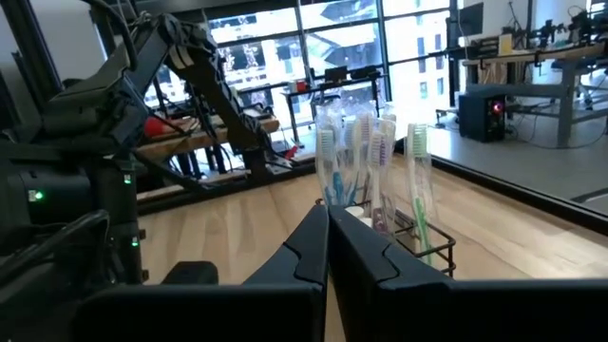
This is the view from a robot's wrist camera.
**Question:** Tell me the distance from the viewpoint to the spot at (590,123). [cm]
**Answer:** roughly 302.2 cm

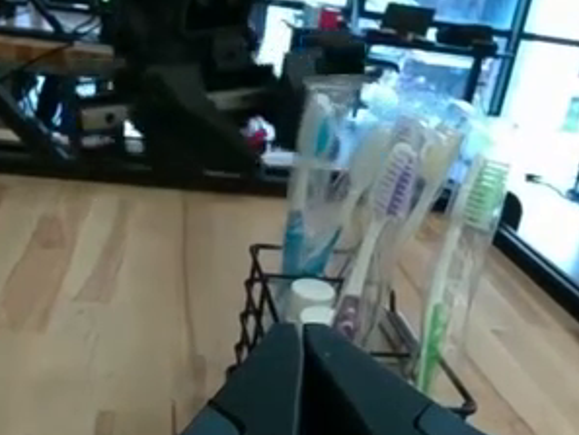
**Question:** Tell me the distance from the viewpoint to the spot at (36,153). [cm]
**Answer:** roughly 70.9 cm

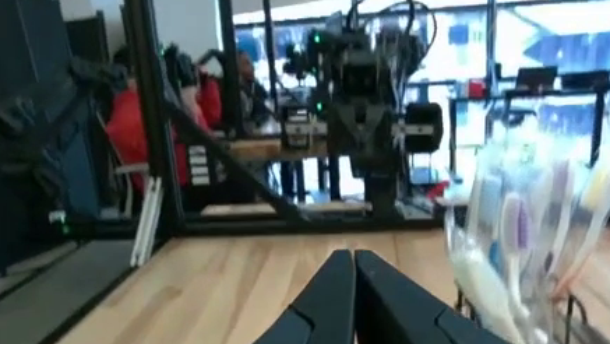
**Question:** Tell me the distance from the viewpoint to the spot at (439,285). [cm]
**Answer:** roughly 53.8 cm

